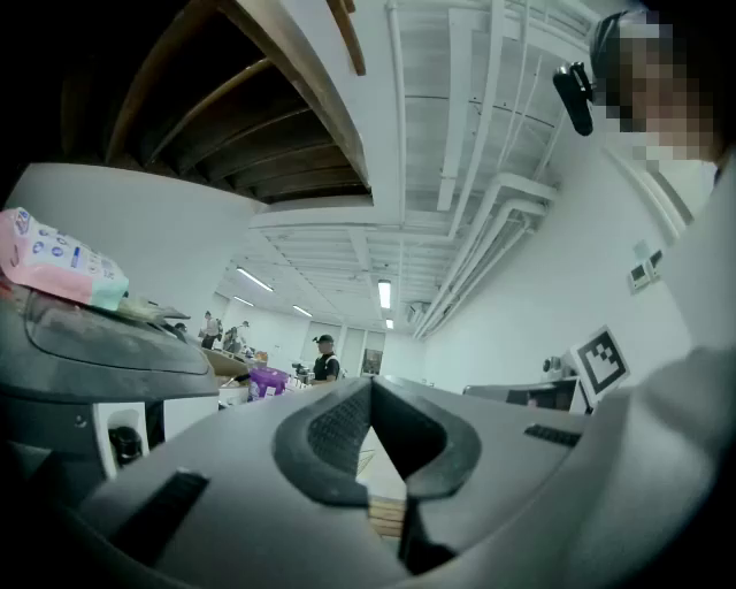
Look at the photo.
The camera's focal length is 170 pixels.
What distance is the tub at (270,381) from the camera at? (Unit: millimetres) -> 595 mm
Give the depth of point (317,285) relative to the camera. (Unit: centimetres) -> 406.7 cm
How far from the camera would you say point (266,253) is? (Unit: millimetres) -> 2773 mm
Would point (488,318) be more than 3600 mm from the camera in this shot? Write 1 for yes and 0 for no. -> 0
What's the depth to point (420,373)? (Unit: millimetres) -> 4774 mm
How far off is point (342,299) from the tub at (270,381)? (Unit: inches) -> 158.0 in
